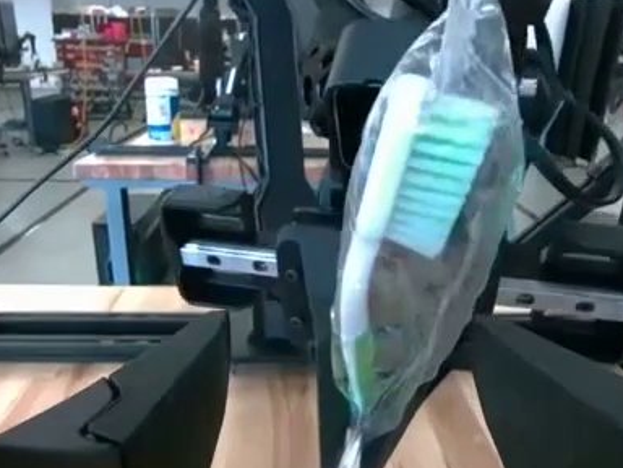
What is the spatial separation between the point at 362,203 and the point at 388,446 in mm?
78

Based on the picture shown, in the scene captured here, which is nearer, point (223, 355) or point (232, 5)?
point (223, 355)

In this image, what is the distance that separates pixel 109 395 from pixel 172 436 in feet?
0.033

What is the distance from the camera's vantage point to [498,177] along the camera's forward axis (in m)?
0.084

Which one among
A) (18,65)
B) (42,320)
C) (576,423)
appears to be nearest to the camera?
(576,423)

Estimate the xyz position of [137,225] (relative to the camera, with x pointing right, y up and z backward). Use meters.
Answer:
(-0.539, 0.027, -1.622)

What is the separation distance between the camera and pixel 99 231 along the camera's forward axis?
202.4 centimetres

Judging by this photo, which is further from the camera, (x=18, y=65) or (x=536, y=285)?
(x=18, y=65)

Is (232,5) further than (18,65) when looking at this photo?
No

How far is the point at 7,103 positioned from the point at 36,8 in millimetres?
964

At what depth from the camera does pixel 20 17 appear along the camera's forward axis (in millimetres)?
4764

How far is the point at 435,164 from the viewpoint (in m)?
0.084

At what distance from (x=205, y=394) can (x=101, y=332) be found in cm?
53.2

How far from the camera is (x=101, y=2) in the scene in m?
4.917

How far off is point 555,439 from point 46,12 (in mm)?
5737

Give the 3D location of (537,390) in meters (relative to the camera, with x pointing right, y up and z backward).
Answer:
(0.035, -0.024, -0.081)

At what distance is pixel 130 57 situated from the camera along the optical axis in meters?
5.041

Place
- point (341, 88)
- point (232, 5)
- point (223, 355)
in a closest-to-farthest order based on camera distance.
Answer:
point (223, 355) < point (341, 88) < point (232, 5)

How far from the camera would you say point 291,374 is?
52.3cm

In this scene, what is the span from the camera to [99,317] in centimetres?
58.3

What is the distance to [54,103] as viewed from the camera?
5053 millimetres

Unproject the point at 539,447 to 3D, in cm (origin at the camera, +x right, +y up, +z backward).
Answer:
(3.6, -3.4, -8.1)

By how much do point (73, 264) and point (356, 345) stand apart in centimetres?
307.9
